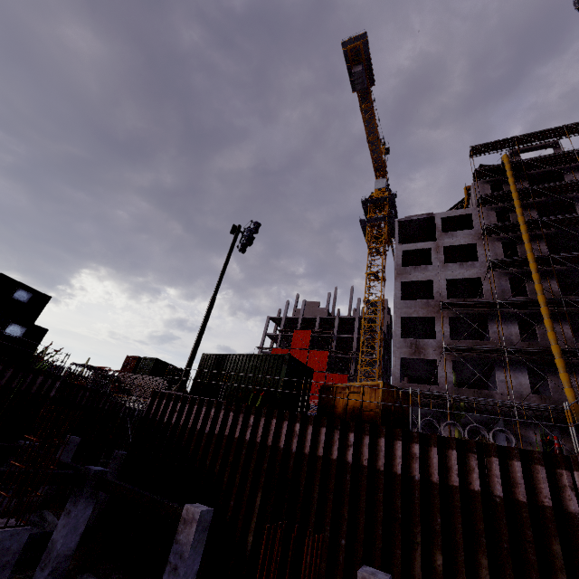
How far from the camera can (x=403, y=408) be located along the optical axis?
11172 millimetres

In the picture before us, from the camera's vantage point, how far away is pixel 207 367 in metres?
16.0

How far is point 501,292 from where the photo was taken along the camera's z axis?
82.5ft

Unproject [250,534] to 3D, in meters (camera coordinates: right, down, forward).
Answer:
(-1.29, 8.02, 9.49)

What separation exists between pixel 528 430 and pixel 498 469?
16.8m

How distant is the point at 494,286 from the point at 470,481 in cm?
2067

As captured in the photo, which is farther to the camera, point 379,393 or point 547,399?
point 547,399

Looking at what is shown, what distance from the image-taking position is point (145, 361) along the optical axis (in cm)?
3516

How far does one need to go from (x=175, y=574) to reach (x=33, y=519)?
12.1 m

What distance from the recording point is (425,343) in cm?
2552

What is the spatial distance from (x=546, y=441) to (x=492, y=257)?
1529 cm

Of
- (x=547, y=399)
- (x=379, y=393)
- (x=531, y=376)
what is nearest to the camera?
(x=379, y=393)

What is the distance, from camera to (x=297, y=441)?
409 inches

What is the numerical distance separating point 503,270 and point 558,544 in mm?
24369

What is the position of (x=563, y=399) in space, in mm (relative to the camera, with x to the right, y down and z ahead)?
(18877, 7582, 19969)

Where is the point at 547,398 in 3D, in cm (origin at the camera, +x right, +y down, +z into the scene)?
(1812, 765, 2031)

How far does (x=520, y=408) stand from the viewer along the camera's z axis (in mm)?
20109

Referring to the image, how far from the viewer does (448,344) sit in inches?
974

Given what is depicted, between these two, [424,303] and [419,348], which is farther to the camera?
[424,303]

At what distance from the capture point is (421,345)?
25594 millimetres

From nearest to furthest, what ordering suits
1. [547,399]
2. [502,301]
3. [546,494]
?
[546,494]
[547,399]
[502,301]

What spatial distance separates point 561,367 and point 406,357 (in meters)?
9.99

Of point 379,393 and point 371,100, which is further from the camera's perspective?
point 371,100
